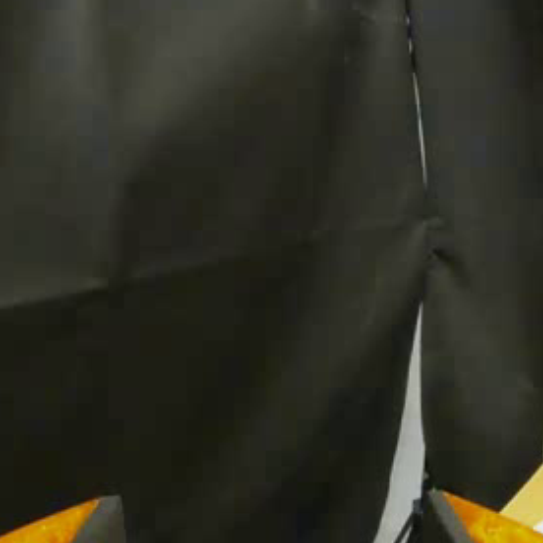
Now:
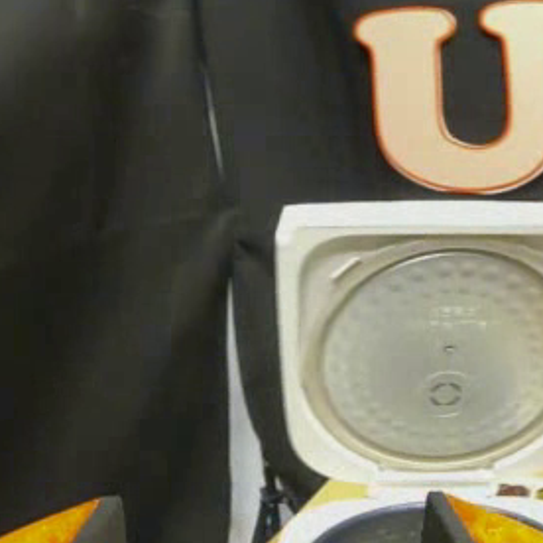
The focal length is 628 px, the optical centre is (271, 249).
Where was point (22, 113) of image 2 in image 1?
[257, 103]
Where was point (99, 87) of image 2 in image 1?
[327, 84]
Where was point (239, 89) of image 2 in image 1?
[452, 98]
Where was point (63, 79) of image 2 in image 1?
[296, 73]
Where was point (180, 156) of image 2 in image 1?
[392, 160]
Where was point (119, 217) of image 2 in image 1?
[335, 216]
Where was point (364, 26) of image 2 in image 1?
out of view
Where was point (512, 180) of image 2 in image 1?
out of view
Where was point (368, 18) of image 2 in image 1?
out of view
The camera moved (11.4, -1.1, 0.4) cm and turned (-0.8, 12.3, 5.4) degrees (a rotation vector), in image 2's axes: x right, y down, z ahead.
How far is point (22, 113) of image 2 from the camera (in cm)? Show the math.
Match in image 1: (257, 103)
Lens distortion: too large to triangulate
Depth by eye ≈ 72.5 cm
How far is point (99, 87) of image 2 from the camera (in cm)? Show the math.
Match in image 1: (327, 84)
Lens distortion: too large to triangulate
Depth by eye ≈ 84.5 cm
